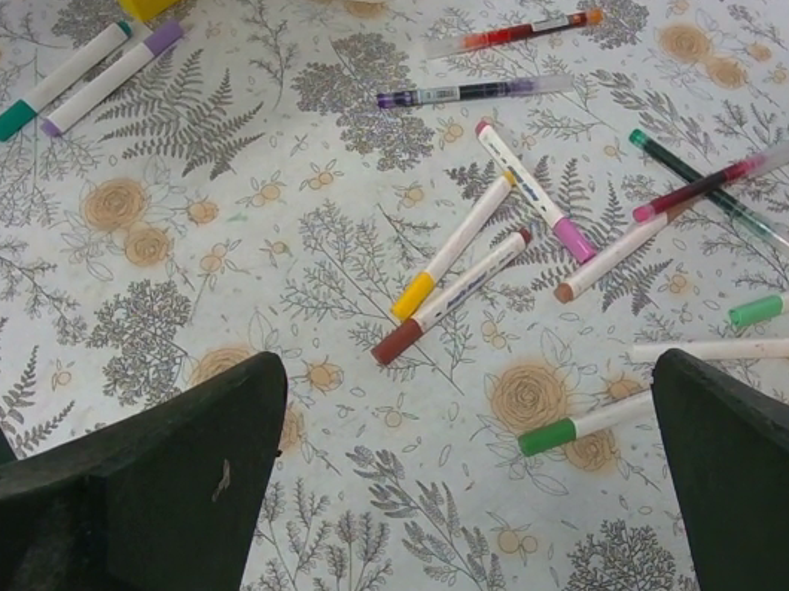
The Euclidean distance from the gripper fingertips to the green-capped pen @ (756, 225) is 33.4 centimeters.
Relative to the end effector, the purple pen @ (64, 115) falls on the left.
The straight-line distance between the gripper tips and the red pen @ (477, 40) is 39.0 centimeters.
